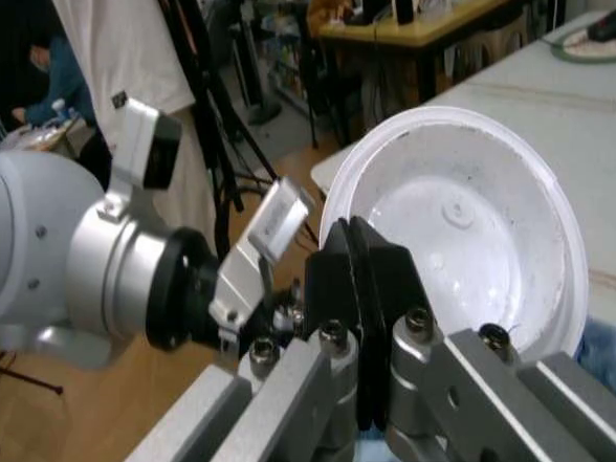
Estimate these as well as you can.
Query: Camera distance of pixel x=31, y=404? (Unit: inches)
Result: 66.4 inches
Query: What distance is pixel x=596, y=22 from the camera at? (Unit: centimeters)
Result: 71.1 centimeters
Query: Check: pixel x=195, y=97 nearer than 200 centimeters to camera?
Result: yes
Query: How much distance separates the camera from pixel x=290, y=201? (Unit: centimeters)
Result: 23.7 centimeters
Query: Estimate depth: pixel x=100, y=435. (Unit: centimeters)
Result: 142.7 centimeters
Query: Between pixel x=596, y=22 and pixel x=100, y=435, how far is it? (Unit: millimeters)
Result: 1933 millimeters
